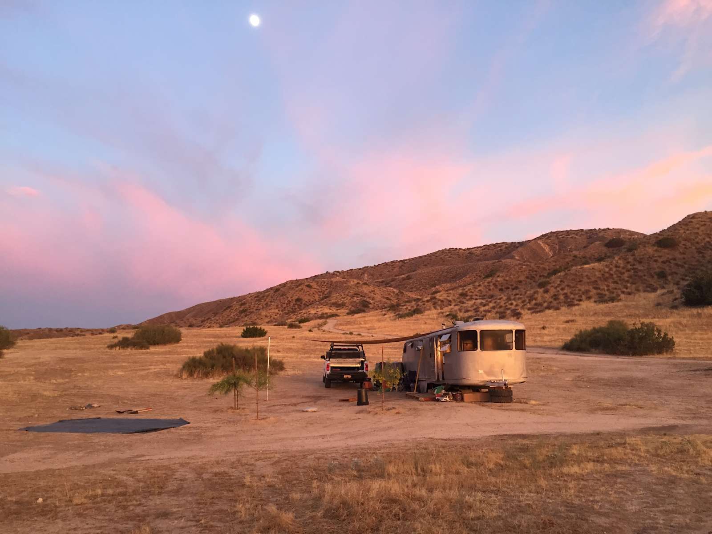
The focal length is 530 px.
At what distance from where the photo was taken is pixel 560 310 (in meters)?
58.4

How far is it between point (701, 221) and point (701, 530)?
282 feet

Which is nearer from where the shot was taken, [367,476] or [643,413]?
[367,476]

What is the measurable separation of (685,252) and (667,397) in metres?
58.6

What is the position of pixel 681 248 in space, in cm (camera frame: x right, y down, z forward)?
(4276, -249, 6981)

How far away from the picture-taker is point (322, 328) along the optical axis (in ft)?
217

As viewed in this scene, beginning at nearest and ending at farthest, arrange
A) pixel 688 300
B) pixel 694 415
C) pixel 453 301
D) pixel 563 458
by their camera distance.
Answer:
pixel 563 458 < pixel 694 415 < pixel 688 300 < pixel 453 301

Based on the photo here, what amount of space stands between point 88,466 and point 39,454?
181 centimetres

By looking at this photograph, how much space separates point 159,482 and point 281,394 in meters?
13.3

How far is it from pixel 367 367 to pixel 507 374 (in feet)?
23.5

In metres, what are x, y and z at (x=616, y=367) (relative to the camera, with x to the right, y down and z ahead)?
(13.85, 5.36, 28.22)

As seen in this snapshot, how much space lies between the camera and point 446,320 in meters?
60.4

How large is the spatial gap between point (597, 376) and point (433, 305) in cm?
5091

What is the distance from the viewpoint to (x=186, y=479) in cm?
867

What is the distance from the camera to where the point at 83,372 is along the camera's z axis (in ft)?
91.3

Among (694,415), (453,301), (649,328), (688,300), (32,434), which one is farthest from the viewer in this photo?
(453,301)

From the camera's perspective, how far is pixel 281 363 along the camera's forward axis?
30516 millimetres

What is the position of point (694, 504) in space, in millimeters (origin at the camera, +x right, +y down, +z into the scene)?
(4373, 3069, 6848)

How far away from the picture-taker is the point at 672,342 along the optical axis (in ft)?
116

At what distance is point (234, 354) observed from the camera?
28.6m

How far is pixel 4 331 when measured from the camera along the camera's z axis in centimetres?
4106

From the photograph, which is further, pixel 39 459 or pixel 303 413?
pixel 303 413

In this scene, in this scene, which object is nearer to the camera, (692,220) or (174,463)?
(174,463)
